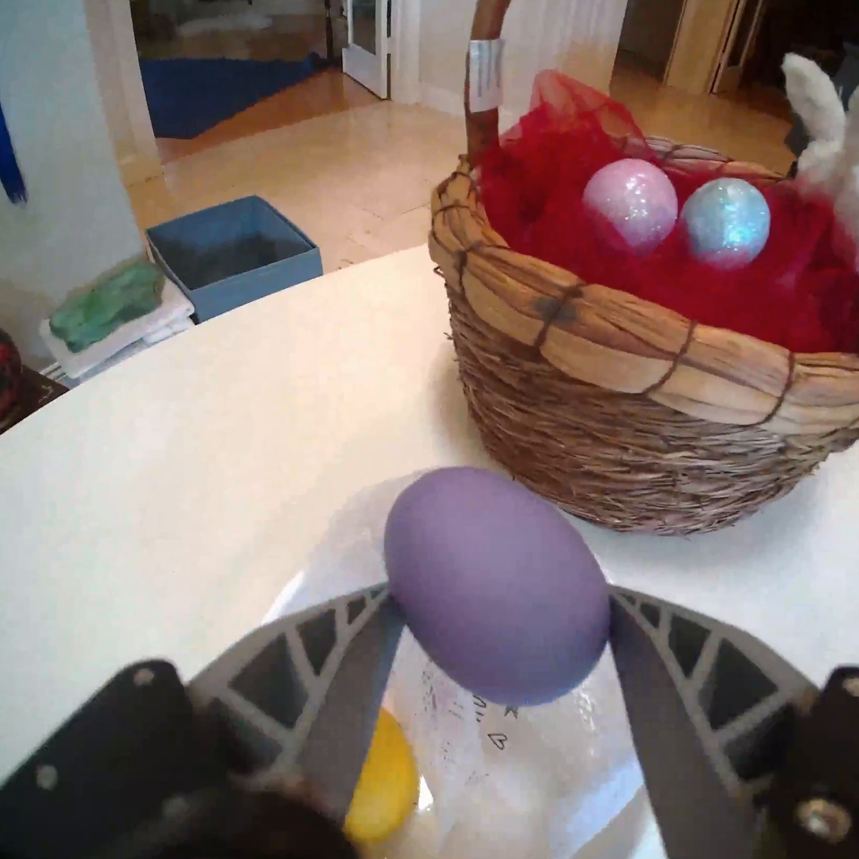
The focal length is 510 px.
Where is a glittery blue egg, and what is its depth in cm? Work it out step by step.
Pixel: (725, 218)
Edges: (713, 180), (742, 265)
Size in pixels = sqrt((742 - 713)^2 + (265 - 180)^2) = 90 px
Actual size: about 4.0 cm
Distance = focal length * actual size / size in pixels = 510 * 4.0 / 90 = 22.7 cm
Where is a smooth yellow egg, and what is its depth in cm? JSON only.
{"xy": [386, 791], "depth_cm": 13.7}
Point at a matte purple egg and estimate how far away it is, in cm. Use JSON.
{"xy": [499, 591], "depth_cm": 10.6}
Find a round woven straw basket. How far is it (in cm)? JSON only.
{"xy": [645, 419], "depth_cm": 18.3}
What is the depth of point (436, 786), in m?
0.171
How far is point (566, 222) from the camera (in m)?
0.217
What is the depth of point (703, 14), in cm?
338.5
